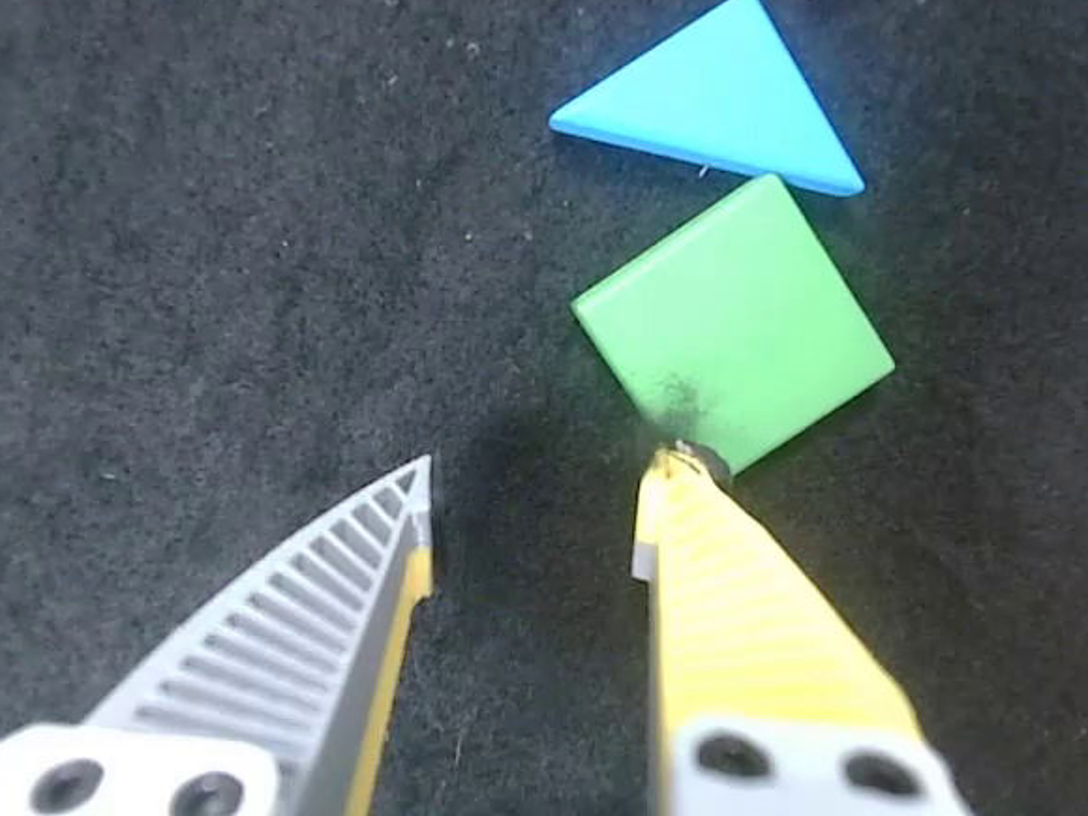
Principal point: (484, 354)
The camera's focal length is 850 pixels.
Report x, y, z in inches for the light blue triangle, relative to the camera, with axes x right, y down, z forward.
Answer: (1.4, -1.5, 4.9)
